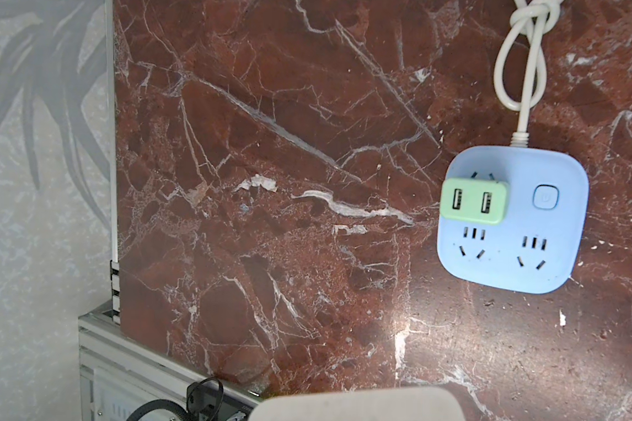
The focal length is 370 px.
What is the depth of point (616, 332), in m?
0.286
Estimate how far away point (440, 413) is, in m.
0.091
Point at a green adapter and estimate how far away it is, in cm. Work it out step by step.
Location: (475, 200)
Edge pixels: (441, 199), (507, 204)
Size in the image = sqrt((507 - 441)**2 + (204 - 199)**2) = 66 px
True size ~ 4.1 cm
Depth = focal length * true size / size in the image = 370 * 4.1 / 66 = 23.0 cm
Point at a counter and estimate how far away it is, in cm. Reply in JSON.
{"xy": [298, 76], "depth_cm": 35.5}
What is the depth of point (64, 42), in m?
0.465
